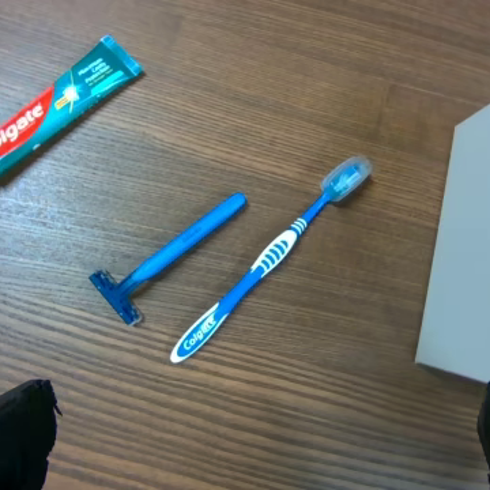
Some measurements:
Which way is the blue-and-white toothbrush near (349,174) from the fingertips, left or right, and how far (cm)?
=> 5.4 to the right
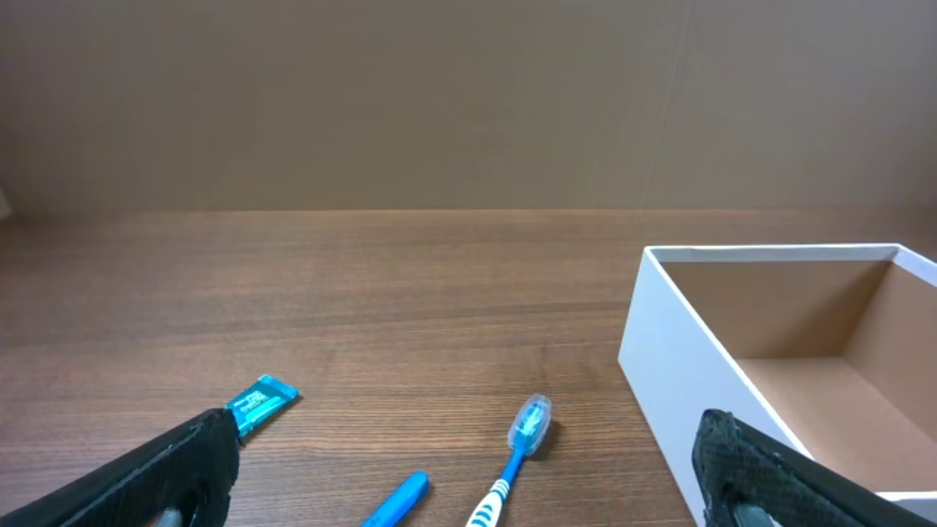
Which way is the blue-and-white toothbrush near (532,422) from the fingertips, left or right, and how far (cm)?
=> 3.9 to the right
